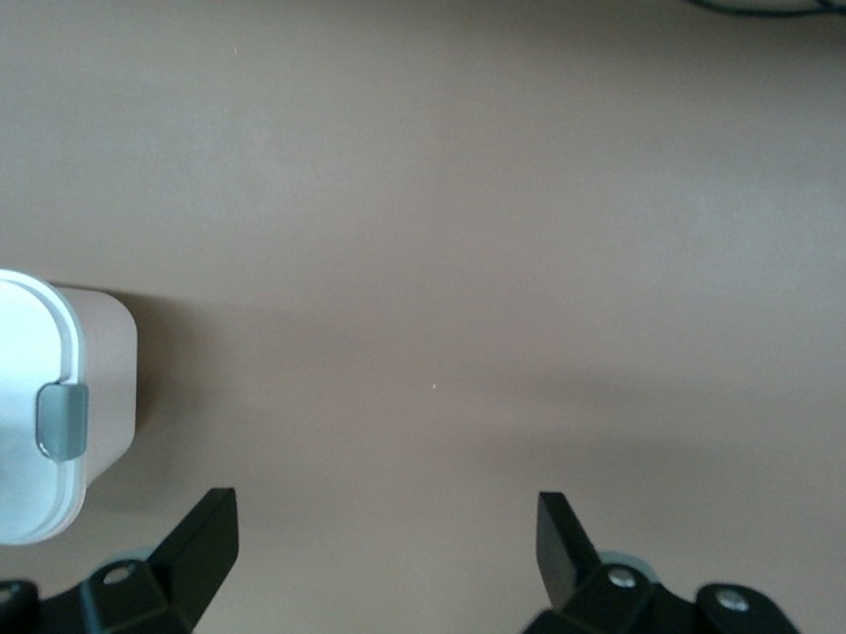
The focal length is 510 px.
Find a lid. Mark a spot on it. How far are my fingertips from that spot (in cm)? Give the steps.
Where the fingertips would meet: pixel (392, 505), depth ≈ 16.4 cm
Lid: pixel (42, 363), depth ≈ 41.7 cm
Forward = object depth − fingertip depth = 41.7 − 16.4 = 25.3 cm
Right of the fingertips ≈ -30.5 cm
Down from the fingertips ≈ -2.3 cm
Total distance = √(forward² + right² + down²) = √(25.3² + (-30.5)² + (-2.3)²) = 39.7 cm
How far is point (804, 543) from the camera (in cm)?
60.5
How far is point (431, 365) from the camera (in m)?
0.57
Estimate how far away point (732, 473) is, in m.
0.59
